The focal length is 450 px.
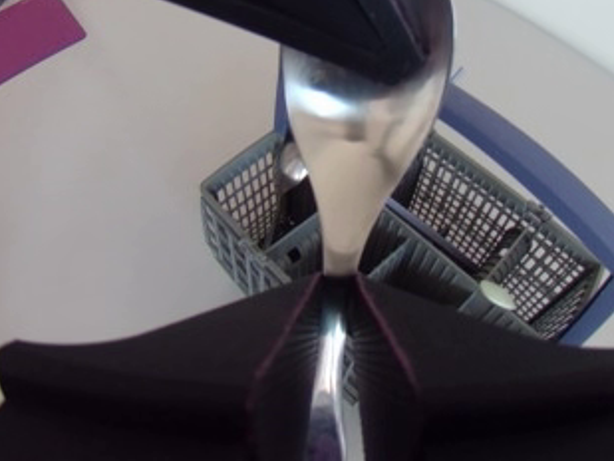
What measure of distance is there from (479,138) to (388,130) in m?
0.089

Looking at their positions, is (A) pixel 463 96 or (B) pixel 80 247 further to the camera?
(B) pixel 80 247

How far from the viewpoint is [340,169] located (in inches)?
3.86

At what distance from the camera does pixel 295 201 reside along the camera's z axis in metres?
0.304

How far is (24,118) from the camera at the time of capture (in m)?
0.464

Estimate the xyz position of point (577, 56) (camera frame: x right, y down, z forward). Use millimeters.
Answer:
(409, -253, 558)

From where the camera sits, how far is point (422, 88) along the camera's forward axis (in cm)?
9.1

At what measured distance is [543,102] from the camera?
1.624 ft

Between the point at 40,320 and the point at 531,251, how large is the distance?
1.282ft

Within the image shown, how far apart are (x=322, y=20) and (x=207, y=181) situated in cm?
20.7

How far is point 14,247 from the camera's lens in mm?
374

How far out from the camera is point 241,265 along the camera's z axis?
28.5cm

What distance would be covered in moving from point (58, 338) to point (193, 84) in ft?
1.042

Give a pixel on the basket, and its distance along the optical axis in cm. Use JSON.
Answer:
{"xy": [497, 229], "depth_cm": 29.6}

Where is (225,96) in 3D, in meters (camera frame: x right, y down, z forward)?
(-0.093, -0.148, 0.484)

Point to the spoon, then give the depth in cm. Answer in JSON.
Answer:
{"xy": [350, 148], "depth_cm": 9.6}

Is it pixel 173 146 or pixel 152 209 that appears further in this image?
pixel 173 146

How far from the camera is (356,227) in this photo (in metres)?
0.101

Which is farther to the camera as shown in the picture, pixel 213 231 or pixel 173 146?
pixel 173 146
